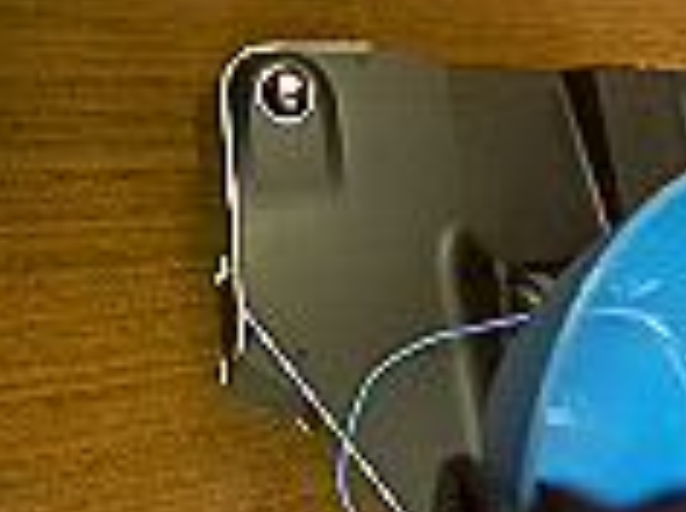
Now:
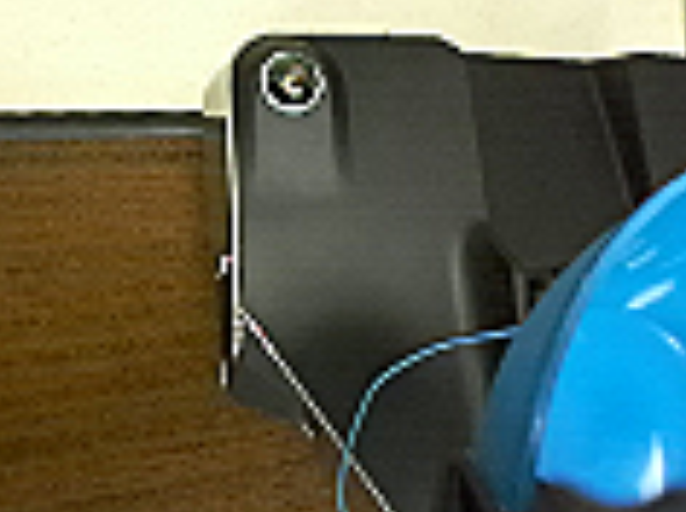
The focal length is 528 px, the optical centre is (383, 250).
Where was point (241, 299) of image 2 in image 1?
[243, 299]
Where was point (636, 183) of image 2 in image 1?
[602, 182]
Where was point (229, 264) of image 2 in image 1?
[230, 266]
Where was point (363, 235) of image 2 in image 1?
[356, 236]
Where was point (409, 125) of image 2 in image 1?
[395, 133]
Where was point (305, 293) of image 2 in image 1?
[304, 292]
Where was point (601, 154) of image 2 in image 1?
[571, 156]
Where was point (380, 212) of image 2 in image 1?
[371, 214]
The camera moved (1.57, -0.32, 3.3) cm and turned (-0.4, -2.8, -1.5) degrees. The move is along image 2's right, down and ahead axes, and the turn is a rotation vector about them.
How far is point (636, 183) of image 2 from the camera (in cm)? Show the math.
Same point in image 1: (602, 182)
Lens distortion: small
Corrected for the turn = (602, 182) rotated by (0.4, 2.8, 1.5) degrees = (635, 183)
Shift in x = 635 - 636 = -1 px, too small to triangulate
Estimated depth ≈ 56.7 cm
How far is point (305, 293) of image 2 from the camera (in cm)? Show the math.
Same point in image 1: (304, 292)
Lens distortion: small
Corrected for the turn = (304, 292) rotated by (0.4, 2.8, 1.5) degrees = (329, 286)
Shift in x = 329 - 305 = 24 px
Pixels from centre = 329 - 383 = -54 px
Depth = (focal length × move right - pixels from centre × move ahead) / shift = (528 × 1.57 - (-54) × 3.3) / 24 = (828.96 - (-178.2)) / 24 = 1007.16 / 24 = 42.0 cm
